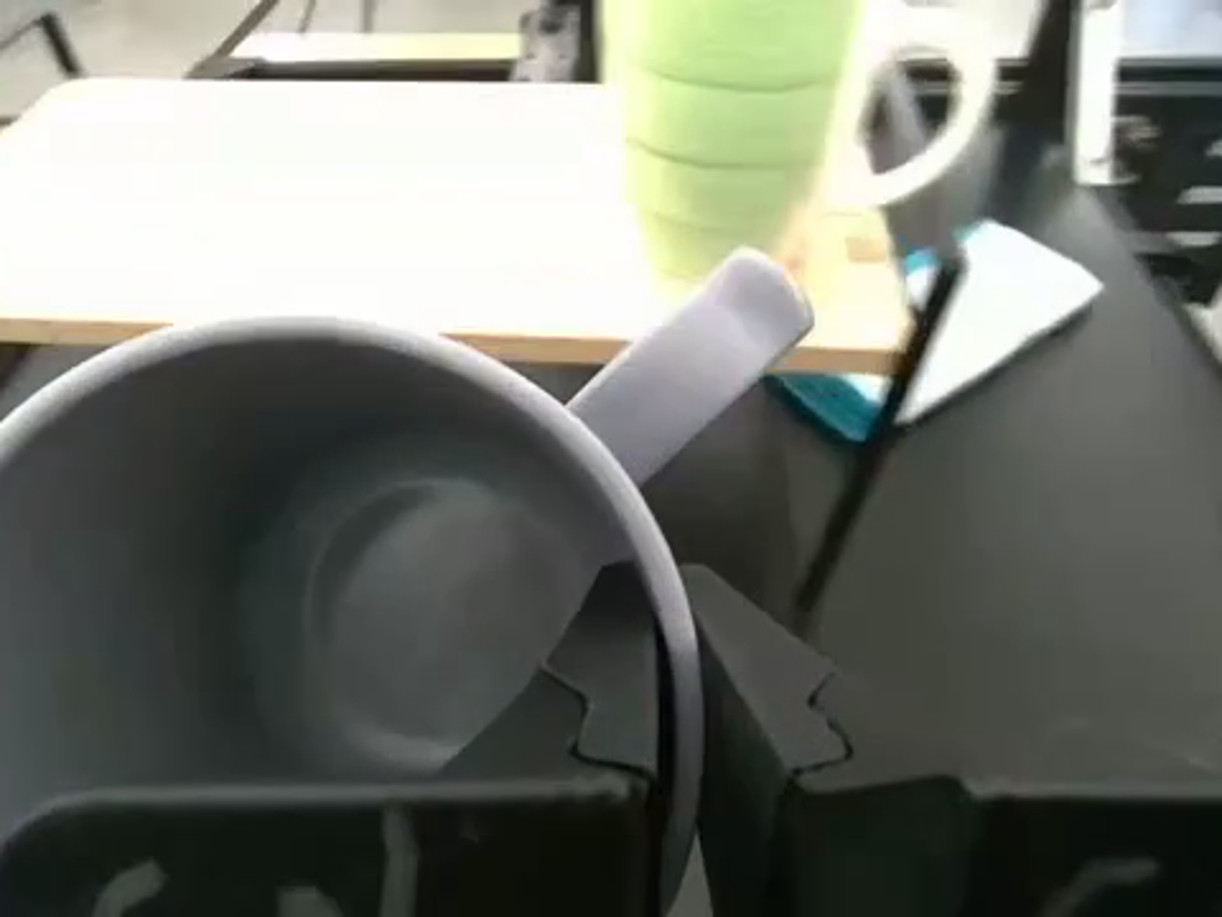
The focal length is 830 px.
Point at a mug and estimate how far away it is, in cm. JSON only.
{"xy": [742, 77], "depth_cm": 22.3}
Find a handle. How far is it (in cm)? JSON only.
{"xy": [686, 370], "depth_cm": 11.7}
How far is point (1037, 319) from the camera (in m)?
0.477
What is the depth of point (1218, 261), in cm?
75.8
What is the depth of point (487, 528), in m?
0.150
